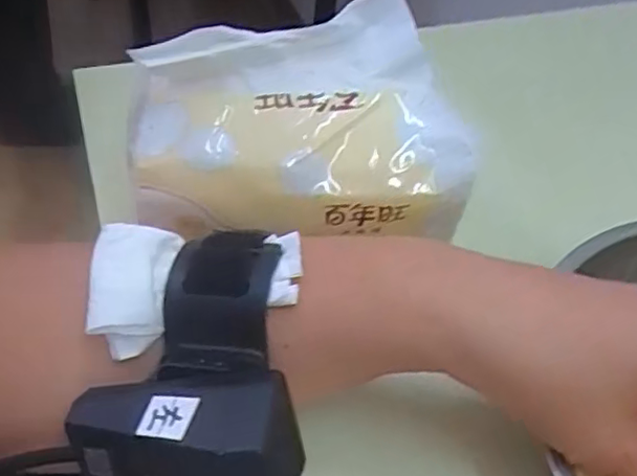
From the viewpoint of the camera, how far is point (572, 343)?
8.01 inches

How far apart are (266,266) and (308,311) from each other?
2.1 centimetres

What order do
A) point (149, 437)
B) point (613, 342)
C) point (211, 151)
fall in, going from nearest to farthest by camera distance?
1. point (149, 437)
2. point (613, 342)
3. point (211, 151)

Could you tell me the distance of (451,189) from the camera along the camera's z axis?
272 mm

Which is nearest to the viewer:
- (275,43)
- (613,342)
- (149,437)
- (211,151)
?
(149,437)

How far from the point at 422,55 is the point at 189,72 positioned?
0.333 ft

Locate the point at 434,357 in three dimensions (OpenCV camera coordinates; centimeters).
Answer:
(3.7, 3.9, 21.3)

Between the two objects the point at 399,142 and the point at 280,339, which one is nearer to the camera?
the point at 280,339

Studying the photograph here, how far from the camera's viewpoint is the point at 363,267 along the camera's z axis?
0.22 m

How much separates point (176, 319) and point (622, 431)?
0.15 metres

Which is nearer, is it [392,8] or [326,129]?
[326,129]

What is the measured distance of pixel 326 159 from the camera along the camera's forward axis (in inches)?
10.26

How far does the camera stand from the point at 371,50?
29.5cm

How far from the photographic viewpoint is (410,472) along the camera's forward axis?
251 mm

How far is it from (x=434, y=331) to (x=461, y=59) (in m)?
0.33

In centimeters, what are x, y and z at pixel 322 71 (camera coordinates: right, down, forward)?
(0.2, -7.5, 28.9)

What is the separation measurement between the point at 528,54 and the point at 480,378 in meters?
0.36

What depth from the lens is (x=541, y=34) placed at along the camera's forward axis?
1.616 ft

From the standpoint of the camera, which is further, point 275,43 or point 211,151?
point 275,43

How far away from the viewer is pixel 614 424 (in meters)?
0.21

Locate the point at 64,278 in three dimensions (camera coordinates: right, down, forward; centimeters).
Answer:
(-9.6, 1.5, 24.2)

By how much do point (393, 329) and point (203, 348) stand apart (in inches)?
2.42

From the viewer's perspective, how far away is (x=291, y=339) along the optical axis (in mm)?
209
